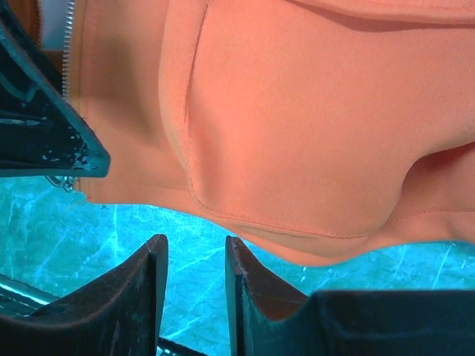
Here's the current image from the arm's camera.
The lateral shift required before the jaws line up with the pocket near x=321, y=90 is 5.5 centimeters right.
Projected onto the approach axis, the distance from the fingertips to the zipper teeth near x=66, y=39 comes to 10.6 centimeters.
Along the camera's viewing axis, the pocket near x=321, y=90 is 16.2 centimeters out.
